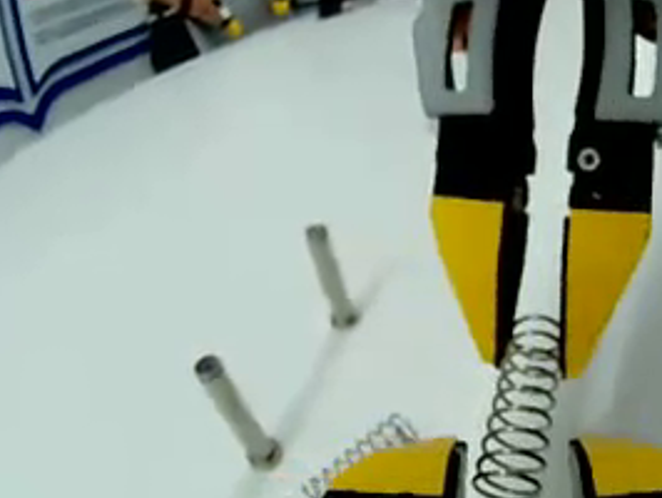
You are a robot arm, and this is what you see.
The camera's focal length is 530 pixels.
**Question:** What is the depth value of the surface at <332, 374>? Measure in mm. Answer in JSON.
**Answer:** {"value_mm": 257}

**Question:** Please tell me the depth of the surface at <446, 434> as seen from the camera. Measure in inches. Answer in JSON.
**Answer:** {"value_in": 8.2}

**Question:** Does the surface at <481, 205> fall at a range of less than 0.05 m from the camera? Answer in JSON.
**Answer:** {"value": false}

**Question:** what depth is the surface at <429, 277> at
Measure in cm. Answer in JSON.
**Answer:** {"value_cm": 30.1}

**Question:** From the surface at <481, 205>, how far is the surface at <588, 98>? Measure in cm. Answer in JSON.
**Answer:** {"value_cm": 3.9}

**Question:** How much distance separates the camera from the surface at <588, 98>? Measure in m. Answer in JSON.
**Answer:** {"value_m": 0.115}

